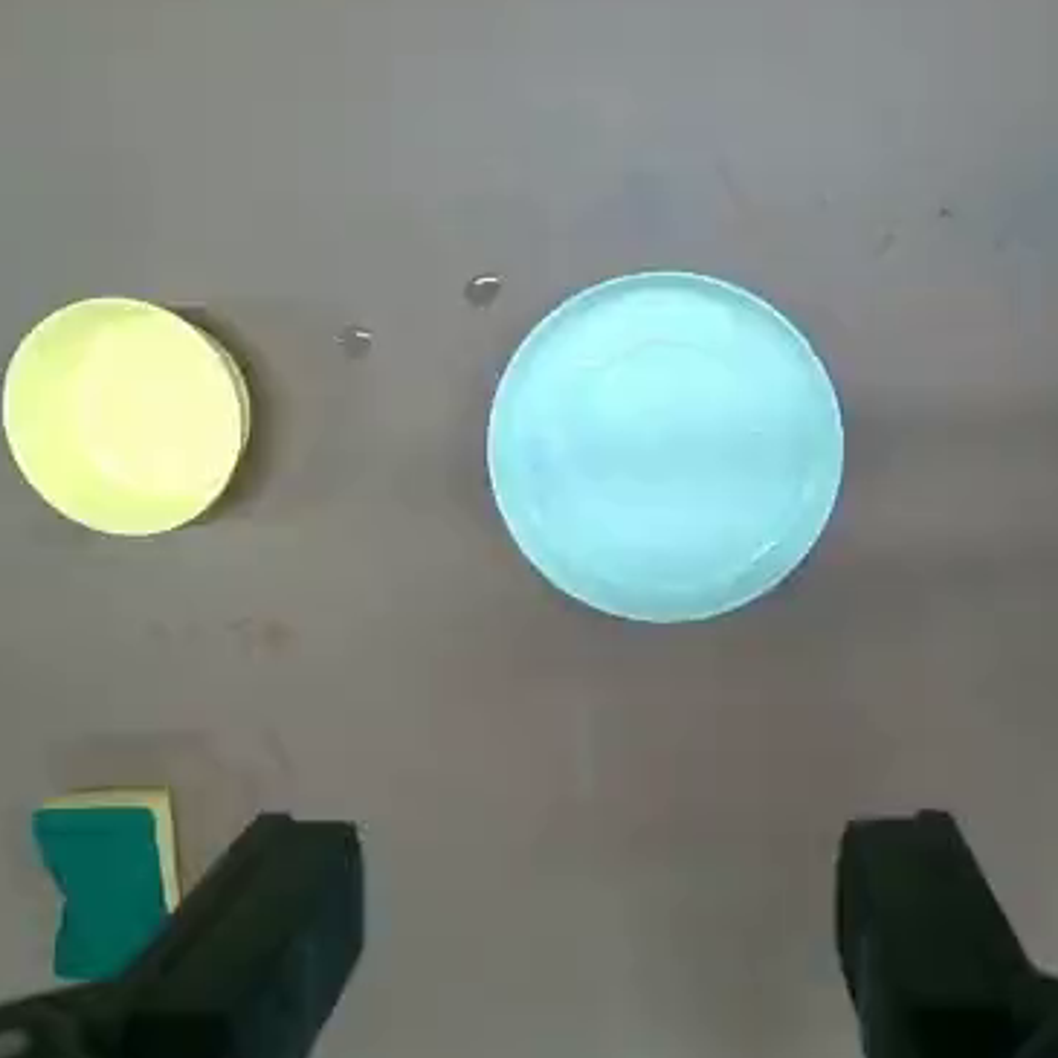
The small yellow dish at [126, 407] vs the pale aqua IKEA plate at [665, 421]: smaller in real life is the small yellow dish.
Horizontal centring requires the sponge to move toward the right.
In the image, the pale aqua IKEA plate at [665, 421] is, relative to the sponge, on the right.
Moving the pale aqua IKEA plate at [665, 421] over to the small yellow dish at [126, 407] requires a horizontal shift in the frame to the left.
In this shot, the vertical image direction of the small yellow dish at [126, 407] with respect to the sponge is up.
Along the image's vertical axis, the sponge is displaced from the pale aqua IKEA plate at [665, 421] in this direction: down.
